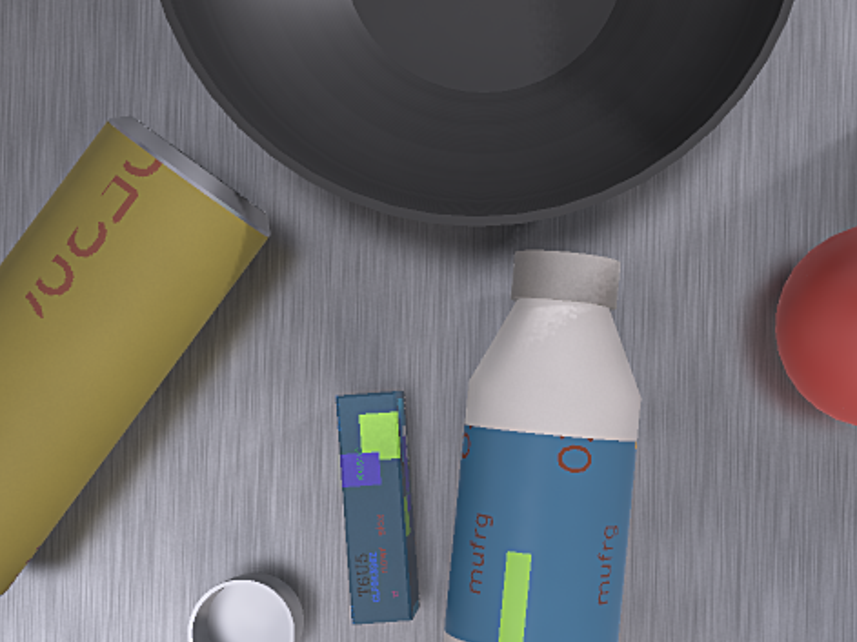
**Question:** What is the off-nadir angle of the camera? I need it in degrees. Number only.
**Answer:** 6

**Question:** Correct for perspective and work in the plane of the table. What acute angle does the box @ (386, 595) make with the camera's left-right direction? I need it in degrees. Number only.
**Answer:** 86

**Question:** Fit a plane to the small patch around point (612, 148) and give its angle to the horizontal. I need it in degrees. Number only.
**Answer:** 46

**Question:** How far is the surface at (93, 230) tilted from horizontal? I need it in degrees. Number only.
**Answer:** 9

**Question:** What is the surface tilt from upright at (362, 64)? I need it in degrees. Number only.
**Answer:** 57

